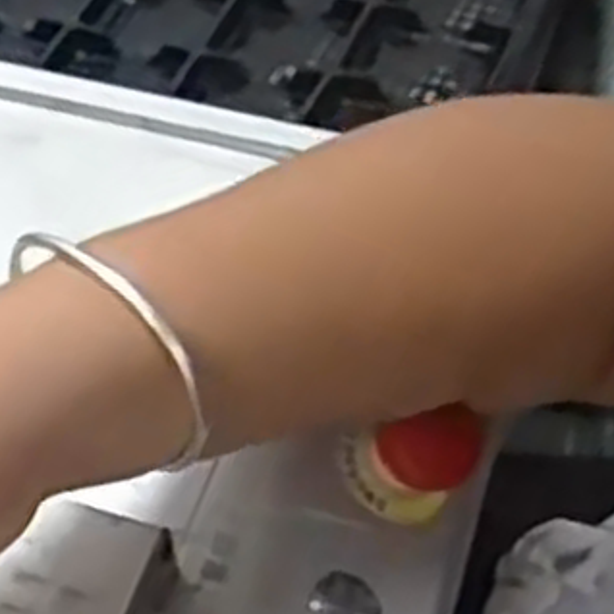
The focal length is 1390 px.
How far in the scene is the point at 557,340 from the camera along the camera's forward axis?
1.291ft

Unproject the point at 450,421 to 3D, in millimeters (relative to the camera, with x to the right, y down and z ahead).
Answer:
(39, 31, 395)

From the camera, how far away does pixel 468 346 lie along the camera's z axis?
375 mm

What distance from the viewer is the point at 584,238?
0.385 metres

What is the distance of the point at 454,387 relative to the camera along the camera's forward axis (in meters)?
0.382

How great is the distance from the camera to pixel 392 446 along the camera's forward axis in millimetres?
391

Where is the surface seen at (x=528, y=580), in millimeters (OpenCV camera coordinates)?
(77, 96, 511)

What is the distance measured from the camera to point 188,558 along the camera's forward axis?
378 mm

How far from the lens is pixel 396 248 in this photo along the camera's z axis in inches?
13.77

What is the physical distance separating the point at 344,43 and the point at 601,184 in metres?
0.311

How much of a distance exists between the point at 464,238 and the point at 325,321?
0.153 ft

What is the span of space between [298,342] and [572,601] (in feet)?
0.711

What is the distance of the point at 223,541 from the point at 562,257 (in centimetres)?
11.9

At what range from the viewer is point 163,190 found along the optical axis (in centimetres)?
46.9

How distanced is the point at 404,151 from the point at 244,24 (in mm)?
350

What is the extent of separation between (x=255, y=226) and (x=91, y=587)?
10.0 centimetres

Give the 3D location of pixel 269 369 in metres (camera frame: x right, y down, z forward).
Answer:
(-0.009, 0.015, 0.339)

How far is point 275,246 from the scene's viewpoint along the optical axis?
33.8 centimetres
